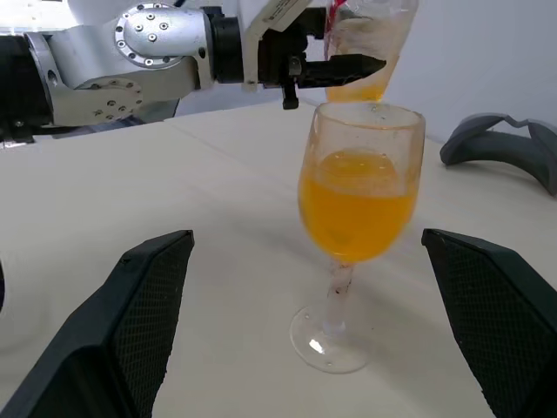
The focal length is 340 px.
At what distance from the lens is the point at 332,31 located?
0.828 ft

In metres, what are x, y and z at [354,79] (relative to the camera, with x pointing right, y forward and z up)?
(0.063, 0.272, 0.104)

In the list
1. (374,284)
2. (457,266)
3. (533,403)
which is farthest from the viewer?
(374,284)

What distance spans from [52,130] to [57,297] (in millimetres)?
141

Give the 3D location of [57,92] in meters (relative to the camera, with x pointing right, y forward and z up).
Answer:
(-0.149, 0.230, 0.080)

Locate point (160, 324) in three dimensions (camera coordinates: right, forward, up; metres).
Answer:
(-0.026, 0.076, -0.026)

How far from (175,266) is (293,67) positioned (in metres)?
0.209

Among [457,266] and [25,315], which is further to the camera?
[25,315]

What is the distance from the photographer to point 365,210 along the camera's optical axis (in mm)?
175

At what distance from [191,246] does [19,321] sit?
25.5 cm

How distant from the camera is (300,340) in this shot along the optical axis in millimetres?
264

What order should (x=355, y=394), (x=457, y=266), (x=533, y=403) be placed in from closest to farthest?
(x=533, y=403), (x=457, y=266), (x=355, y=394)

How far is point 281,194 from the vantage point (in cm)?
46.5

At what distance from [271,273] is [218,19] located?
0.220m

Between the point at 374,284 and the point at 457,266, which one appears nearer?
the point at 457,266

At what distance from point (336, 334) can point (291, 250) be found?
0.113 metres

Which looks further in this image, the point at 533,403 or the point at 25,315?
the point at 25,315

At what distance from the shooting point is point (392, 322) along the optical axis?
28.1cm

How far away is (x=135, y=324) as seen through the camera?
6.4cm

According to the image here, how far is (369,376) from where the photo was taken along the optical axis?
24.0cm

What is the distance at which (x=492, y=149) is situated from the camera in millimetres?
530

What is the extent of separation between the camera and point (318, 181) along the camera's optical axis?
0.184m

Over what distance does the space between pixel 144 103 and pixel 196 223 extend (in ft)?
0.541
